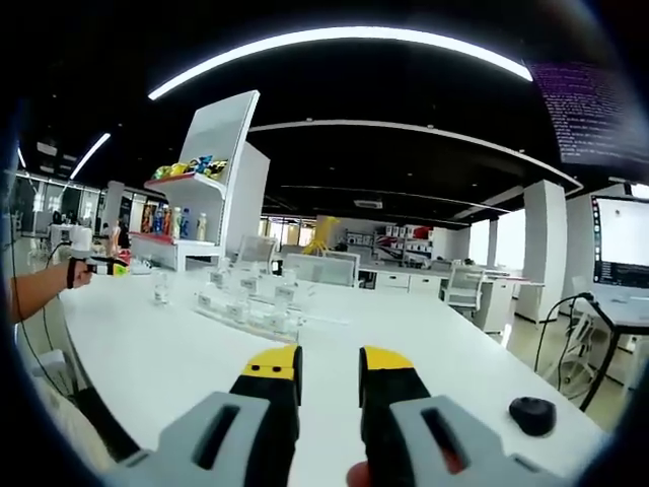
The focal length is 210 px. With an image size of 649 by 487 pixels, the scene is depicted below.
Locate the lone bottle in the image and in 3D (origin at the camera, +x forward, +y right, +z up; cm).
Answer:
(160, 287), at (46.1, -49.5, -12.5)

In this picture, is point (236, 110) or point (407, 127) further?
point (407, 127)

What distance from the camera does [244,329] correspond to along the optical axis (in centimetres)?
45.6

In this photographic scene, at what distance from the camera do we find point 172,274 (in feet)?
2.76

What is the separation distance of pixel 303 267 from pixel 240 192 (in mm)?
2447

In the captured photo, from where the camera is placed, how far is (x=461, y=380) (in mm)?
287

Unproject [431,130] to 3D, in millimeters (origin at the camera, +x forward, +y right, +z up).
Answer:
(2439, 1374, 1584)

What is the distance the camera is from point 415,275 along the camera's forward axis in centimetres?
238.1

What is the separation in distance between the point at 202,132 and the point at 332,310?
169.8 centimetres

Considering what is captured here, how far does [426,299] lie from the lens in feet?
3.39

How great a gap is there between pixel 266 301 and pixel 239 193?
122.78 inches

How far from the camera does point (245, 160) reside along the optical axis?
3181 millimetres

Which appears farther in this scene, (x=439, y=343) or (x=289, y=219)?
(x=289, y=219)

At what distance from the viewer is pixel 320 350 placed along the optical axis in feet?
1.39

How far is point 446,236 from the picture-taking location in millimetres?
5162

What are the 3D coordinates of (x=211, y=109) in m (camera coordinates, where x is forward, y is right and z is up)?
(1.355, -1.044, 1.169)

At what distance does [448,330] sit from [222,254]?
130.6 cm

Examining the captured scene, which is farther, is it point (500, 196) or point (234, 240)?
point (500, 196)
